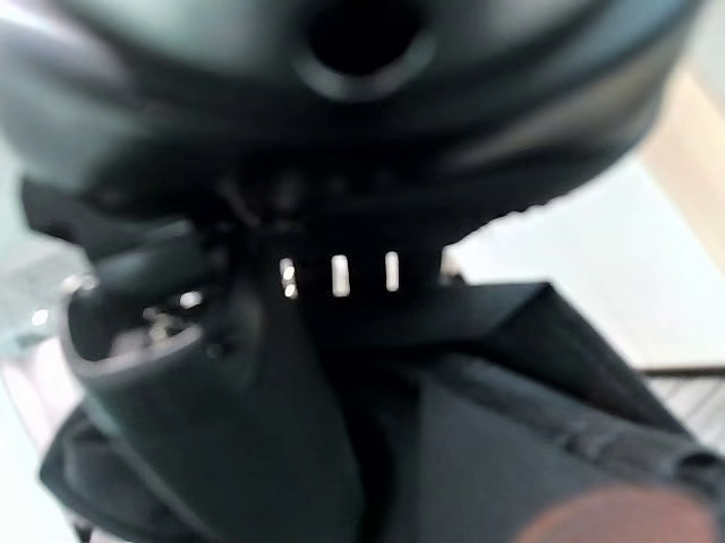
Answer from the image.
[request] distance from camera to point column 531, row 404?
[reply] 76 mm
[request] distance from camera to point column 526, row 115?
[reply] 53 mm
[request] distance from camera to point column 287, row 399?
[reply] 71 mm
